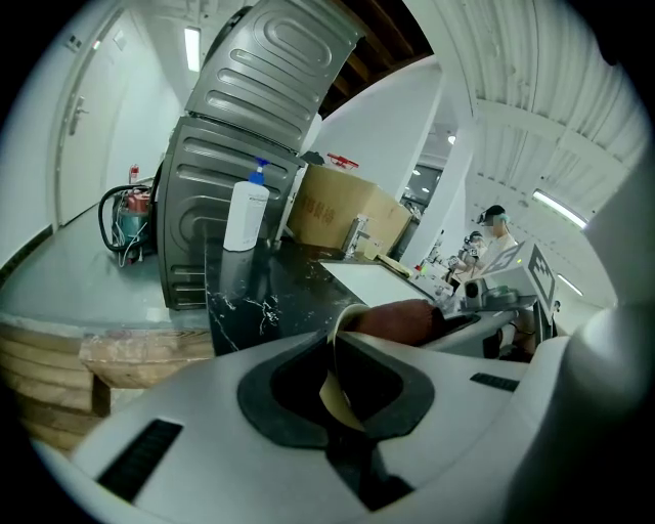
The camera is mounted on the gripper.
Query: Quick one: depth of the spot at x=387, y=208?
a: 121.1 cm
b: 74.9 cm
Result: b
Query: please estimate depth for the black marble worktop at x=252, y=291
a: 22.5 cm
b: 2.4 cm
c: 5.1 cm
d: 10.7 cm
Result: a
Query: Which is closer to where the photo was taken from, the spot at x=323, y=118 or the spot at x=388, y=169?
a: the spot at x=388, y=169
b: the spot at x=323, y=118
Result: a
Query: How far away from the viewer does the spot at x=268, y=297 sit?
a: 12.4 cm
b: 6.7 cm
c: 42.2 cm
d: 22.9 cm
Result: d
